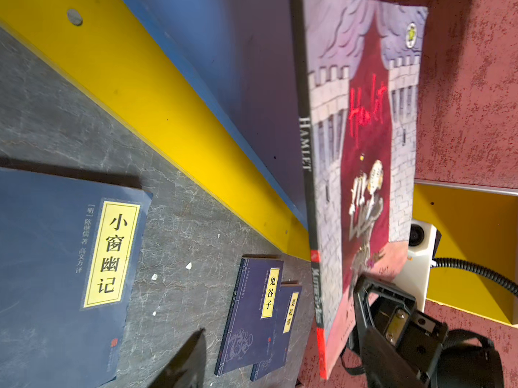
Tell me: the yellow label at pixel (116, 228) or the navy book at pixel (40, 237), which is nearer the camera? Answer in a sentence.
It looks like the navy book is nearer.
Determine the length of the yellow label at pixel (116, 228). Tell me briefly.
Probably 3.6 inches.
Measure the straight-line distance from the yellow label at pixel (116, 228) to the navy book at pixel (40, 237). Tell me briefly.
roughly 2.0 inches
